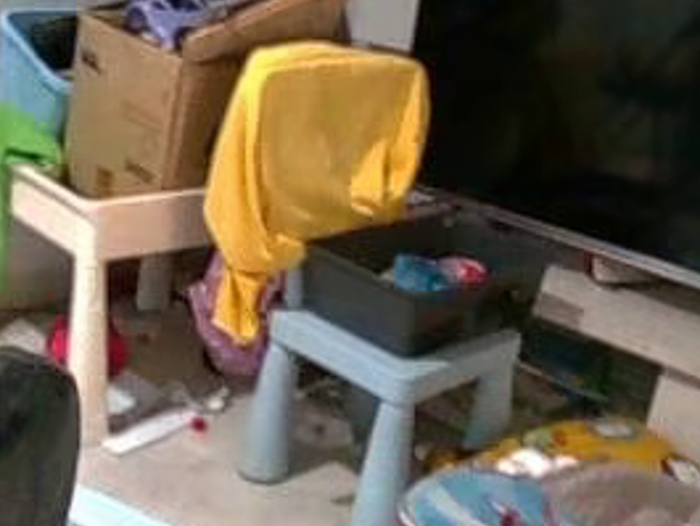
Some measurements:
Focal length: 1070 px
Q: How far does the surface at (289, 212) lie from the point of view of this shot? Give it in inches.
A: 57.7in.
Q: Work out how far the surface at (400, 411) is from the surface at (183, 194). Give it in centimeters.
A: 45.9cm.
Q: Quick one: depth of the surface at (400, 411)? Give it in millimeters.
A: 1376mm.
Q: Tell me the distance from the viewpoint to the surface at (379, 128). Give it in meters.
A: 1.574m.
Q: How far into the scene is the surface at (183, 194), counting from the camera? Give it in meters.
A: 1.557m.
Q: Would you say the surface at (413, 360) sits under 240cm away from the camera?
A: Yes.
